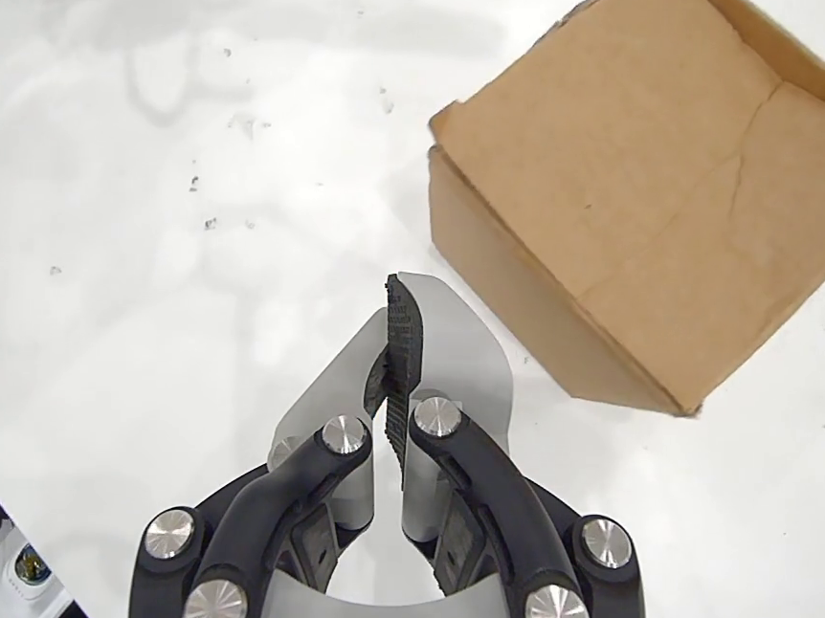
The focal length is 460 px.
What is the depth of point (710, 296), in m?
0.088
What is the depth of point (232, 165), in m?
0.196
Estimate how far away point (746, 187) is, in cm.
9.0
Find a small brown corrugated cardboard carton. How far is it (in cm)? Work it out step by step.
Position in the image: (647, 193)
Opposite edges: (524, 55), (789, 316)
Span in the image = √((789 - 524)² + (316 - 55)²) = 372 px
Actual span ≈ 7.6 cm
Distance from the camera = focal length · actual span / span in the image = 460 · 7.6 / 372 = 9.4 cm
